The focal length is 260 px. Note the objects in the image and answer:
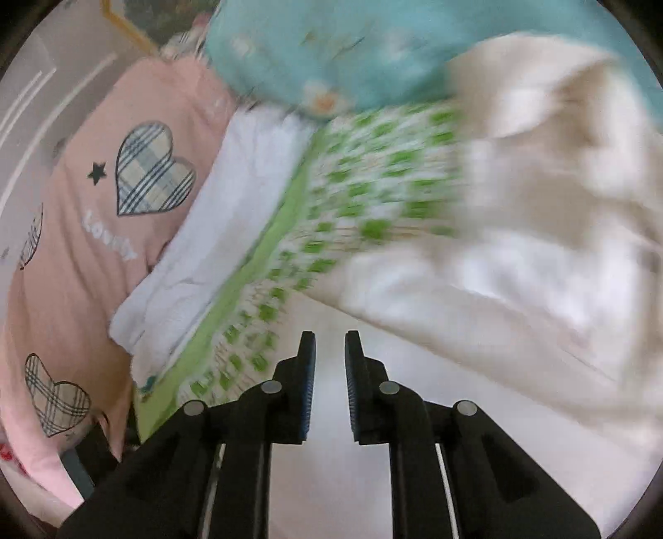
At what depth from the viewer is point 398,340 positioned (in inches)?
6.10

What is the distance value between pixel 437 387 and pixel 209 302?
1.125 ft

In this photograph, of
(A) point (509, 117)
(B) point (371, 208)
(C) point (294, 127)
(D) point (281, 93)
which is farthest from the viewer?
(C) point (294, 127)

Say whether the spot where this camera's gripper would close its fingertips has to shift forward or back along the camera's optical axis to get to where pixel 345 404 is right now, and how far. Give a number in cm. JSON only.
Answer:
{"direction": "forward", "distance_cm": 2.4}

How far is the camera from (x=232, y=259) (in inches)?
15.22

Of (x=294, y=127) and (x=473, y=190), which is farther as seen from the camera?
(x=294, y=127)

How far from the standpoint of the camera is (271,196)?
0.402 meters

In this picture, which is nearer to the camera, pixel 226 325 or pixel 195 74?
pixel 226 325

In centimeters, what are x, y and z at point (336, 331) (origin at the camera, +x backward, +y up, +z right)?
(-18.7, -4.3, 0.5)

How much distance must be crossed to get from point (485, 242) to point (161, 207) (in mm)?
559

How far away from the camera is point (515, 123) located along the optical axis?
5.50 inches

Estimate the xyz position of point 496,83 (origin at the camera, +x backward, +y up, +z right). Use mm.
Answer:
(-122, 145, 129)

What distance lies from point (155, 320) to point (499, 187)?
1.792 ft

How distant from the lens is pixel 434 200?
0.193 meters

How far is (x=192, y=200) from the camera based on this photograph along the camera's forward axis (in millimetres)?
508

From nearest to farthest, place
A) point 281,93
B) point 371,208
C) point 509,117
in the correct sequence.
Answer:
point 509,117 < point 371,208 < point 281,93

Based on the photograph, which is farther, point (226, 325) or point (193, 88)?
point (193, 88)

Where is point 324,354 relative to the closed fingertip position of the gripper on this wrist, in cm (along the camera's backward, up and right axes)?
(-5.5, -2.4, -0.5)

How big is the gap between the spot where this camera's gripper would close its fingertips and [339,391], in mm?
54

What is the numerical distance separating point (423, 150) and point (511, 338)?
192mm

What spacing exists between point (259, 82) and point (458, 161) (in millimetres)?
375

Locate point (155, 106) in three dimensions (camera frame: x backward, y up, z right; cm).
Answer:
(-35.4, 34.8, -36.3)

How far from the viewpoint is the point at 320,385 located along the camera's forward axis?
171 millimetres

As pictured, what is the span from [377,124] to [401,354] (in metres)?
0.267

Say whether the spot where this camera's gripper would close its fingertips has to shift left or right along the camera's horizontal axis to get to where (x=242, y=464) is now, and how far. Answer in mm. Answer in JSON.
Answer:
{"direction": "left", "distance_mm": 22}

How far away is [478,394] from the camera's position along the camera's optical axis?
10.9 centimetres

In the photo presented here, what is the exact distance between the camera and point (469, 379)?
117 mm
